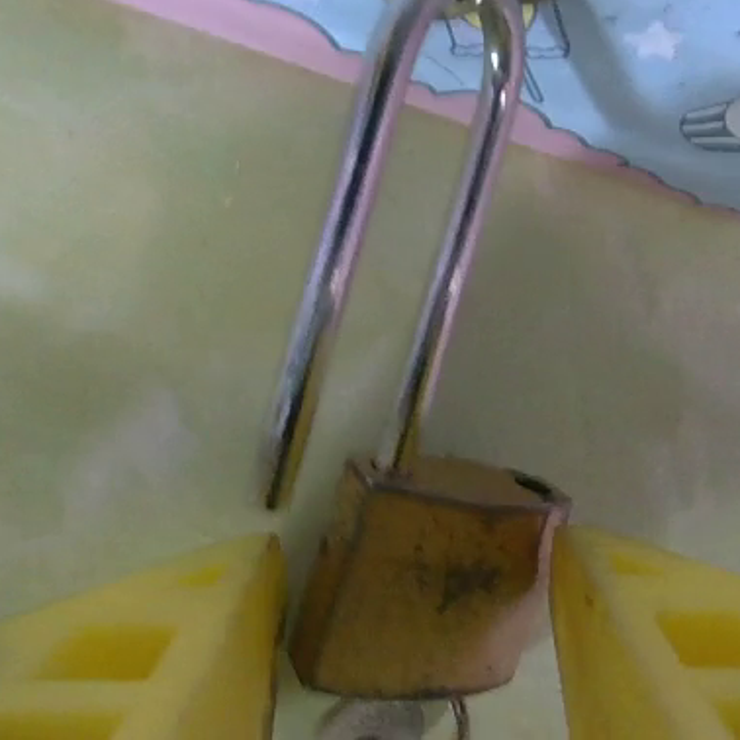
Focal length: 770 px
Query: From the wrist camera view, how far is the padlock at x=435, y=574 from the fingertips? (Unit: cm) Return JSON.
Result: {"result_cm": 0.4}
